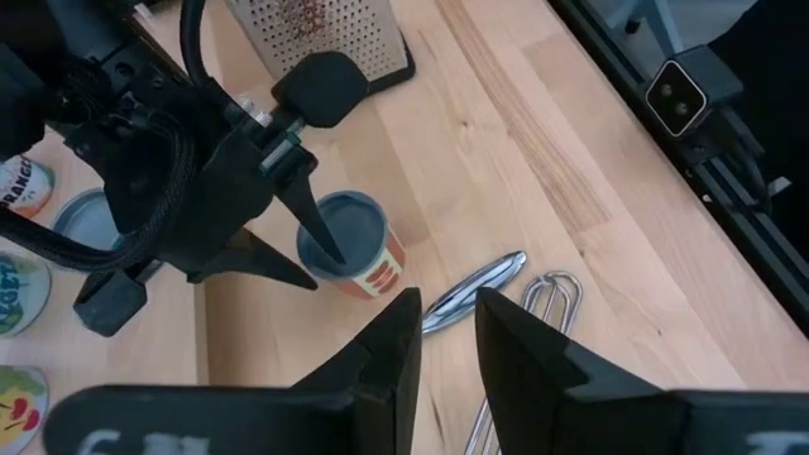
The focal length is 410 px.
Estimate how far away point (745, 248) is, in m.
0.28
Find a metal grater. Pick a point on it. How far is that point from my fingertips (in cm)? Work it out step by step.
Where the fingertips would meet: pixel (446, 303), depth ≈ 11.0 cm
Metal grater: pixel (293, 29), depth ≈ 31.7 cm
Forward = object depth − fingertip depth = 31.7 − 11.0 = 20.7 cm
Right of the fingertips ≈ -10.0 cm
Down from the fingertips ≈ -17.7 cm
Total distance = √(forward² + right² + down²) = √(20.7² + (-10.0)² + (-17.7)²) = 29.0 cm
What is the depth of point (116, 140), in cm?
16.9
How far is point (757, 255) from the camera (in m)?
0.27
